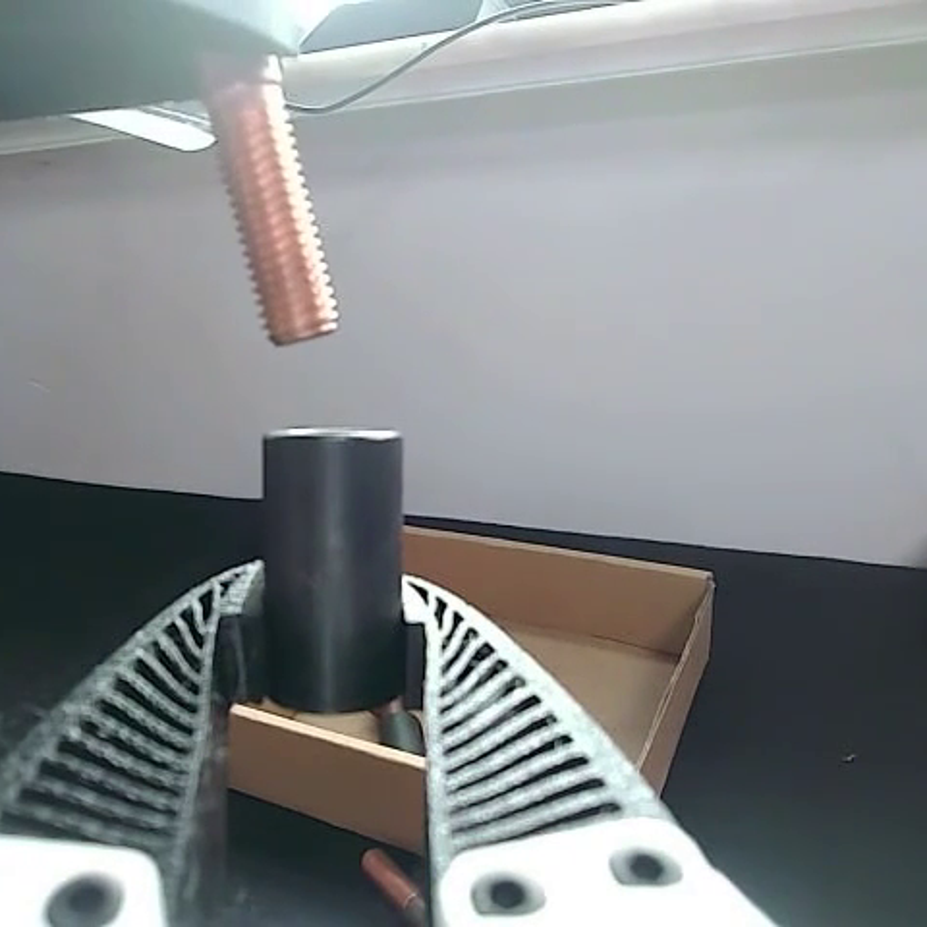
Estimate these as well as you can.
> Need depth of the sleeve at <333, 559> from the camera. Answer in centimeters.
Looks like 11.5 centimeters.
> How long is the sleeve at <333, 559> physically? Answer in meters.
0.038 meters end to end.
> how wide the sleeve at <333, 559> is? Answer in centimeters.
Something like 1.9 centimeters.
